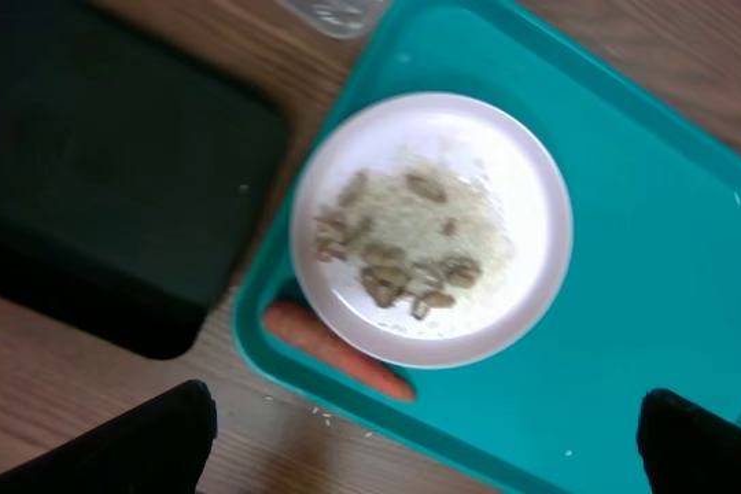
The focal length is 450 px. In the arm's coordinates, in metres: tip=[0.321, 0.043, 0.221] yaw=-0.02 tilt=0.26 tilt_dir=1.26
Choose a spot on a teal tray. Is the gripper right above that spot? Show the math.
Teal tray: at (706, 309)
Where the gripper would land: (402, 236)
Gap right in the picture ≈ 0.234 m
Gap up in the picture ≈ -0.061 m
Picture right, in the arm's axes = (cos(yaw), sin(yaw)) = (cos(-0.02), sin(-0.02)) = (1.000, -0.020)
Picture up, in the arm's axes = (-sin(yaw), cos(yaw)) = (0.020, 1.000)
Move = gap right · picture right + gap up · picture up = 0.234 · (1.000, -0.020) + (-0.061) · (0.020, 1.000) = (0.233, -0.066) m
Goal = tip + move = (0.321, 0.043) + (0.233, -0.066) = (0.554, -0.023) m
Length of the move = √(0.233² + (-0.066)²) = 0.242 m
Lined up (within 0.02 m)? 0.242 ≥ 0.02, so no
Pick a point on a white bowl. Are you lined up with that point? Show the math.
White bowl: at (443, 128)
Where the gripper would land: (402, 236)
Gap right in the picture ≈ 0.027 m
Gap up in the picture ≈ 0.070 m
Picture right, in the arm's axes = (cos(yaw), sin(yaw)) = (cos(-0.02), sin(-0.02)) = (1.000, -0.020)
Picture up, in the arm's axes = (-sin(yaw), cos(yaw)) = (0.020, 1.000)
Move = gap right · picture right + gap up · picture up = 0.027 · (1.000, -0.020) + 0.070 · (0.020, 1.000) = (0.028, 0.069) m
Goal = tip + move = (0.321, 0.043) + (0.028, 0.069) = (0.349, 0.112) m
Length of the move = √(0.028² + 0.069²) = 0.074 m
Lined up (within 0.02 m)? 0.074 ≥ 0.02, so no
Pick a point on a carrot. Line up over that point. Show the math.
Carrot: at (299, 330)
Where the gripper would land: (402, 236)
Gap right in the picture ≈ -0.070 m
Gap up in the picture ≈ -0.063 m
Picture right, in the arm's axes = (cos(yaw), sin(yaw)) = (cos(-0.02), sin(-0.02)) = (1.000, -0.020)
Picture up, in the arm's axes = (-sin(yaw), cos(yaw)) = (0.020, 1.000)
Move = gap right · picture right + gap up · picture up = -0.070 · (1.000, -0.020) + (-0.063) · (0.020, 1.000) = (-0.071, -0.062) m
Goal = tip + move = (0.321, 0.043) + (-0.071, -0.062) = (0.250, -0.019) m
Length of the move = √((-0.071)² + (-0.062)²) = 0.094 m
Lined up to begin with (within 0.02 m)? 0.094 ≥ 0.02, so no
